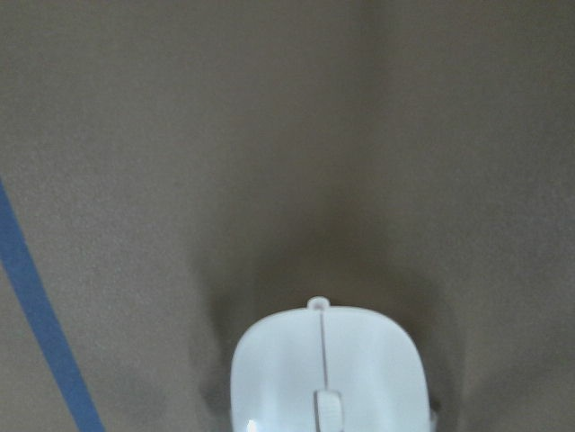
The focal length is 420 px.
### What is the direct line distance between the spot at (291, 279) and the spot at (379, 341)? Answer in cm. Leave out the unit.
3.0

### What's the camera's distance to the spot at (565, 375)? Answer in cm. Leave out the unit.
13.5

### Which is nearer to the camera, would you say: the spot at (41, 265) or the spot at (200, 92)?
spot at (200, 92)

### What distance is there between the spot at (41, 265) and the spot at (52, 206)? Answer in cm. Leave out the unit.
2.1

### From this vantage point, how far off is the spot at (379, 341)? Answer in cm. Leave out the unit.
11.8

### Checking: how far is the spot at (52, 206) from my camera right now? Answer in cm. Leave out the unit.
11.6

